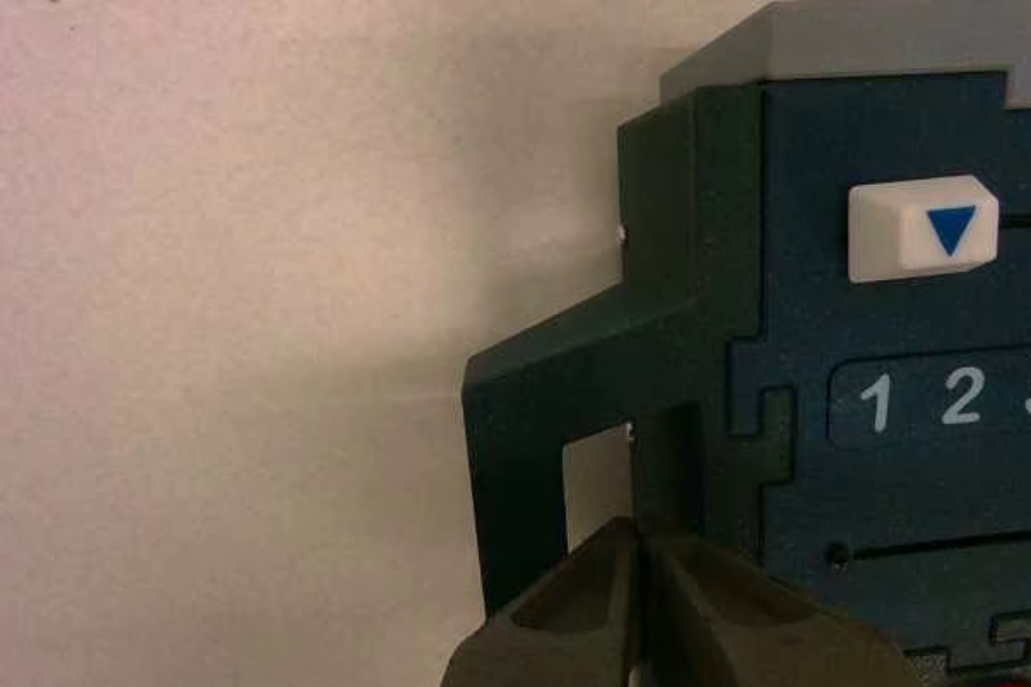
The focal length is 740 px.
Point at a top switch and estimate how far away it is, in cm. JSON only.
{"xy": [922, 221], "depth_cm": 10.1}
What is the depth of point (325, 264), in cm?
16.5
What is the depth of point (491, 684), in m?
0.08
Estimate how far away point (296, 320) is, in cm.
16.8
